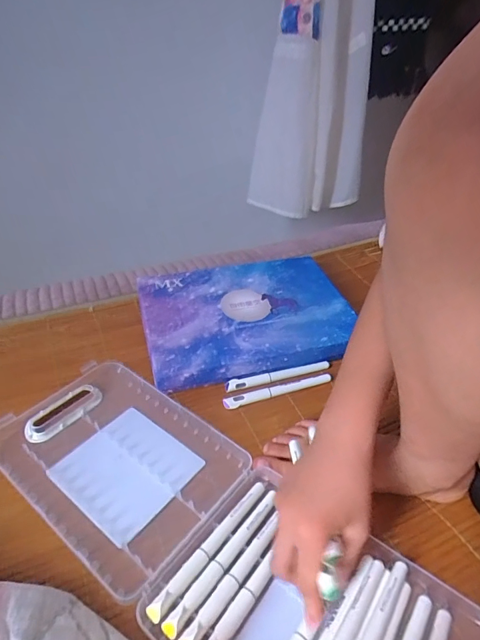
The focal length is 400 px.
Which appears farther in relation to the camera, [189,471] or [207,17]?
[207,17]

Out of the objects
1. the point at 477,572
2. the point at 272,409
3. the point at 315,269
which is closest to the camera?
the point at 477,572

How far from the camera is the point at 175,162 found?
2.628 ft

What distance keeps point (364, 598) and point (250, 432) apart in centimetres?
17.8

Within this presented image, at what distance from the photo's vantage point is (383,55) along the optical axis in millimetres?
857

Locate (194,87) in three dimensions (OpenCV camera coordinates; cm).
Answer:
(-6.9, -35.1, 60.0)

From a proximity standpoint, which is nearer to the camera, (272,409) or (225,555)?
(225,555)

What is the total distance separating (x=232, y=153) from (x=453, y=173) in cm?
84.4

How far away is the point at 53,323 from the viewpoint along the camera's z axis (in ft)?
1.763

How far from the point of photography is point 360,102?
899 mm

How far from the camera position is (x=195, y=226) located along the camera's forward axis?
42.00 inches

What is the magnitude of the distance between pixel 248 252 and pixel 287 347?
0.842 feet

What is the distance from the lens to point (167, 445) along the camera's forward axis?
0.401 m

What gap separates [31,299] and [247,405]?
13.78 inches

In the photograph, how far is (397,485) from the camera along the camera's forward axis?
352 millimetres

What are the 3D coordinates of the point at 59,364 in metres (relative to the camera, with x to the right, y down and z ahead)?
(-0.223, 0.055, 0.492)

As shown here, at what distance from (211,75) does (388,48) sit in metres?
0.476

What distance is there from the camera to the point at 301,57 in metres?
0.745

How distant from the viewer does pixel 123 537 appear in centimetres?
33.0

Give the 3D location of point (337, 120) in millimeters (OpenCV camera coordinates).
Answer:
(219, -447, 894)

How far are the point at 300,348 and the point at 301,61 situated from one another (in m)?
0.589

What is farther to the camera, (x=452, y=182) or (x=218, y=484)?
(x=218, y=484)

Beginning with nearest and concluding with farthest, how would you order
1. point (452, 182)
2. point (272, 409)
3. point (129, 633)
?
point (452, 182) → point (129, 633) → point (272, 409)
